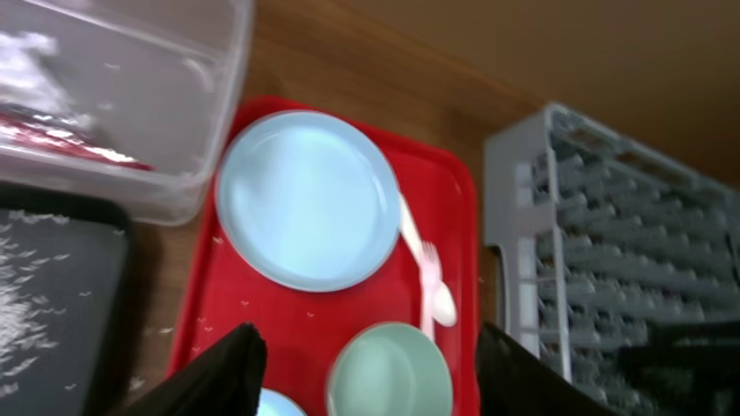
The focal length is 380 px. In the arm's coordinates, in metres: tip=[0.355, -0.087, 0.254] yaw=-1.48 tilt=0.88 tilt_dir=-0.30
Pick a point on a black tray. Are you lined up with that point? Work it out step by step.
Black tray: pixel (65, 247)
Spot straight below the gripper: (241, 338)
Gap right in the image: about -0.140 m
Gap up in the image: about 0.065 m
Image right, in the arm's axes = (cos(yaw), sin(yaw)) = (cos(-1.48), sin(-1.48)) = (0.091, -0.996)
Image up, in the arm's axes = (-sin(yaw), cos(yaw)) = (0.996, 0.091)
Move = gap right * image right + gap up * image up = -0.140 * (0.091, -0.996) + 0.065 * (0.996, 0.091) = (0.052, 0.145) m
New position = tip + move = (0.355, -0.087) + (0.052, 0.145) = (0.407, 0.058) m
Distance to move = sqrt(0.052^2 + 0.145^2) = 0.154 m
Lined up (within 0.02 m)? 0.154 >= 0.02, so no
